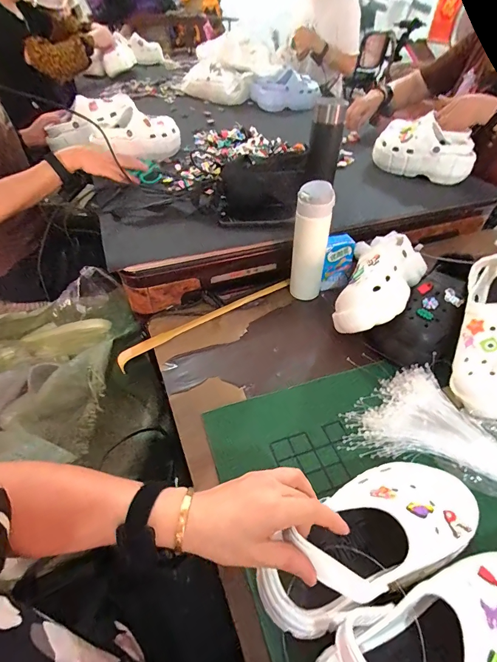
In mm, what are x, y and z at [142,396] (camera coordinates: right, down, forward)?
(-211, 131, 675)

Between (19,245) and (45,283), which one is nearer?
(19,245)

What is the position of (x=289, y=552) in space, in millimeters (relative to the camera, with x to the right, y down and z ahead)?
(35, 188, 288)

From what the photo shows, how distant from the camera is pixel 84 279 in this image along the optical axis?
2.256 feet

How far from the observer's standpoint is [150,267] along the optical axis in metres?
0.63

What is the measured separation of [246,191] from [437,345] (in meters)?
0.49

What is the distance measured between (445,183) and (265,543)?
3.088 feet

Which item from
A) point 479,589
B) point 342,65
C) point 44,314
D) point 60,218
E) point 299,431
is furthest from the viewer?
point 342,65

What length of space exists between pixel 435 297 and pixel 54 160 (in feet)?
2.76

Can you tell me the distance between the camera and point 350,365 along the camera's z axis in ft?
1.95

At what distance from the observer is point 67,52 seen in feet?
4.77

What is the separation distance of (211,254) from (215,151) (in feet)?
1.46

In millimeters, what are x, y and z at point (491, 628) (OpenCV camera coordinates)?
(196, 240, 274)

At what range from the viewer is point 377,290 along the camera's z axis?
1.849 feet

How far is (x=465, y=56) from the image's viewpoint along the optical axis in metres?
1.04

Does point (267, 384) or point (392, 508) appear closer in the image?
point (392, 508)

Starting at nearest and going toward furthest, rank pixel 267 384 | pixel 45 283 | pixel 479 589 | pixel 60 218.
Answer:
pixel 479 589
pixel 267 384
pixel 60 218
pixel 45 283

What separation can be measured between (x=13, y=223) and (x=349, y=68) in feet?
5.95

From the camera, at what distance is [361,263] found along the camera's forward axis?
64.1cm

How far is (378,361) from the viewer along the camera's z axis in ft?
1.96

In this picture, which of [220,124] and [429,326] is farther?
[220,124]

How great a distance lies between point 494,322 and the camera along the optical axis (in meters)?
0.50

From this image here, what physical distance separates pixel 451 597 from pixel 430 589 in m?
0.02
